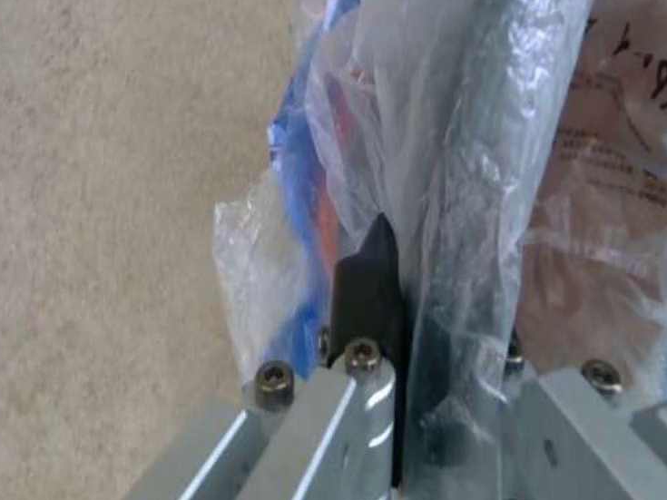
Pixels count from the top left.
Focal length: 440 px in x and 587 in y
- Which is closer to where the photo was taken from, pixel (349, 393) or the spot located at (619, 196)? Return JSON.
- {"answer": "pixel (349, 393)"}
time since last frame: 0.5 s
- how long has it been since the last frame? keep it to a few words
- 0.5 seconds
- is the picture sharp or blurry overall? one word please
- blurry
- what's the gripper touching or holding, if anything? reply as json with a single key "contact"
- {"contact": "clear crinkly plastic"}
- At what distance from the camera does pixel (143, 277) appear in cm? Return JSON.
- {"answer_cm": 40.7}
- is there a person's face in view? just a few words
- no, no face visible
